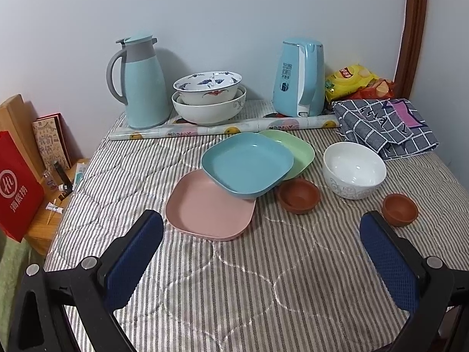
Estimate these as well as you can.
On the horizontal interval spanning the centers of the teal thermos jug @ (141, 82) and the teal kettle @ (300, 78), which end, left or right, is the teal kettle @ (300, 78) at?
right

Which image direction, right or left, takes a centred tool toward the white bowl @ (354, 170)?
right

